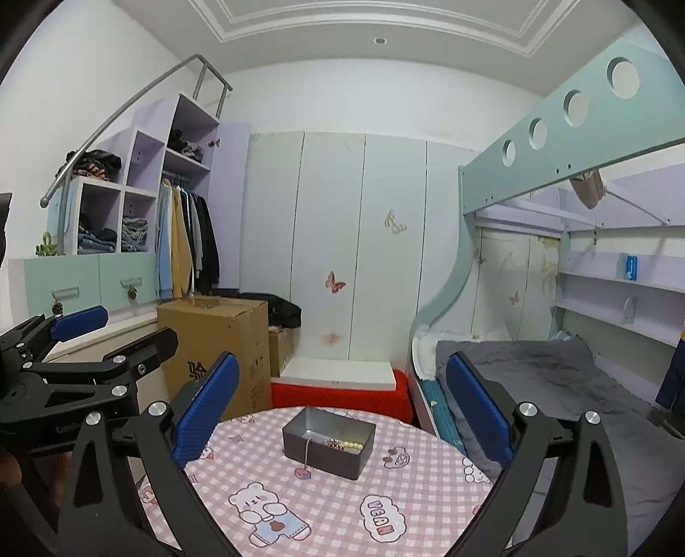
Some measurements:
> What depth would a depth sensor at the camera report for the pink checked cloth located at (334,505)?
~29 cm
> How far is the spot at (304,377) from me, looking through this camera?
~135 cm
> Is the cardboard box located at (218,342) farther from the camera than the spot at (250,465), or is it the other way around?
the cardboard box located at (218,342)
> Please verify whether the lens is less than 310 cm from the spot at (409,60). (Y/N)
Y
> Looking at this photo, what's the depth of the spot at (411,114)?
~148 cm
